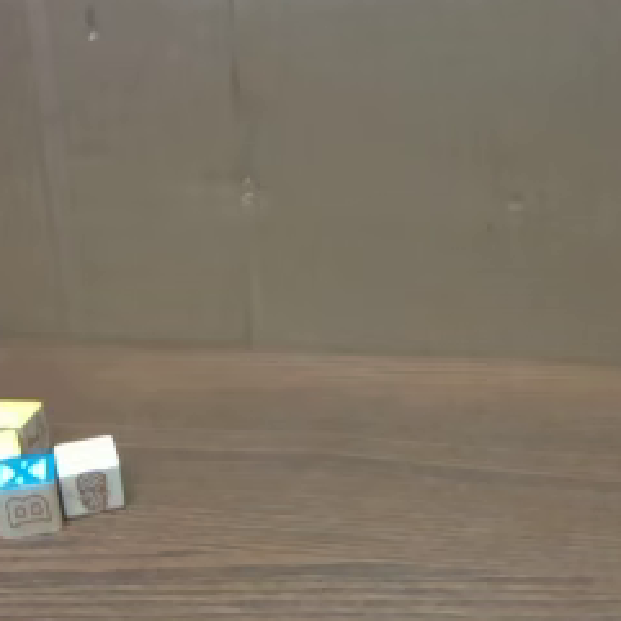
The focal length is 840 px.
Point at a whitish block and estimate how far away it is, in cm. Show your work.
Location: (86, 459)
Opposite edges: (83, 442), (96, 510)
Size in the image = sqrt((96 - 83)^2 + (510 - 442)^2) = 69 px
Physical size: about 3.7 cm
Distance = focal length * physical size / size in the image = 840 * 3.7 / 69 = 45.0 cm
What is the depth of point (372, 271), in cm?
60.8
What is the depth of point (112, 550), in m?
0.418
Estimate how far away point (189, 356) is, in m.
0.634
